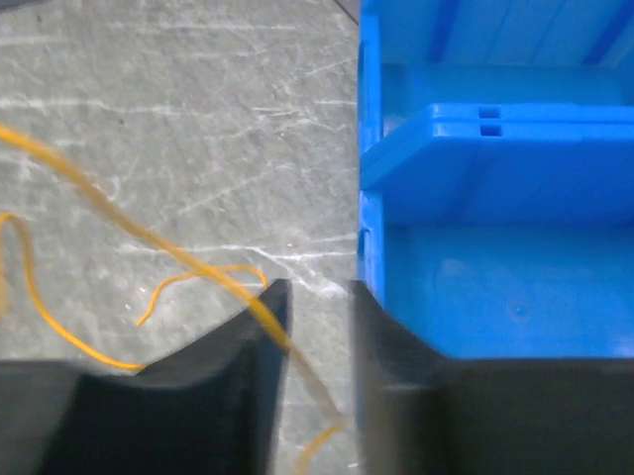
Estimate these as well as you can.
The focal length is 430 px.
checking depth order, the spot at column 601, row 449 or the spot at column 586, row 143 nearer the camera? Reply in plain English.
That's the spot at column 601, row 449.
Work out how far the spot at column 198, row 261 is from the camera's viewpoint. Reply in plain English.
Depth: 328 millimeters.
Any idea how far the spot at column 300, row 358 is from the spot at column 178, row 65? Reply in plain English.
Around 293 millimeters.
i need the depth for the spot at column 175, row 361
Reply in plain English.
80 millimeters from the camera.
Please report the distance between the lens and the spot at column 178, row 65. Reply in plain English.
Somewhere near 406 millimeters.
